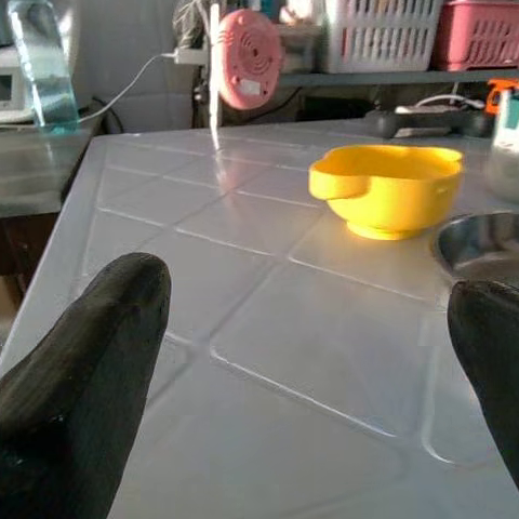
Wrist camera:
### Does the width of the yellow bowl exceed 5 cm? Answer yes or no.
yes

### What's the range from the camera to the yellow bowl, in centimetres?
30 cm

